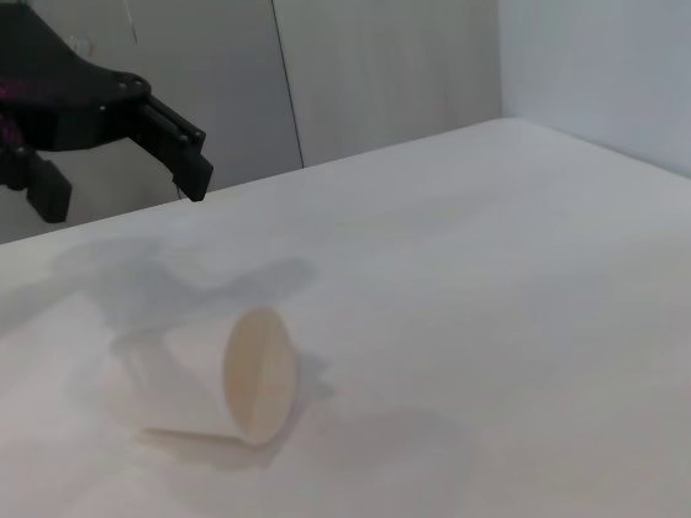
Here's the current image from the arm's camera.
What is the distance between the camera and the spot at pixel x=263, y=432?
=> Approx. 39.2 cm
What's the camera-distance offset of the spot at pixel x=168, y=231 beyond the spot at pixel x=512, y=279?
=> Approx. 15.5 cm
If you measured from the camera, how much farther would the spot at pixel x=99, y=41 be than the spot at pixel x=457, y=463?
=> Approx. 152.0 cm
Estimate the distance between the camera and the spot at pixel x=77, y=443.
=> Approx. 41.3 cm
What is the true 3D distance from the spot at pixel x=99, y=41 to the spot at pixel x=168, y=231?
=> Approx. 139.0 cm
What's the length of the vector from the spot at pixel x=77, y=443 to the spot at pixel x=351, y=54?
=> Approx. 138.5 cm
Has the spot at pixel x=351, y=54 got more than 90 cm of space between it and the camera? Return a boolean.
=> True
